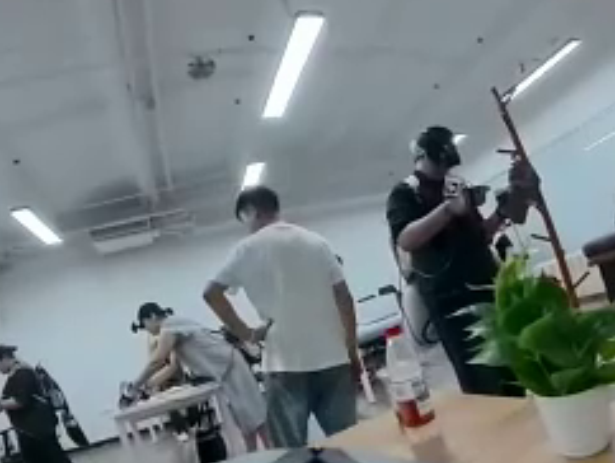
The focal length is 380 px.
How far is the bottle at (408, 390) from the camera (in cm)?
70.7
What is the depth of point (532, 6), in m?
3.887
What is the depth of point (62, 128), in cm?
370.7
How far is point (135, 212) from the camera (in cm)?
592.2
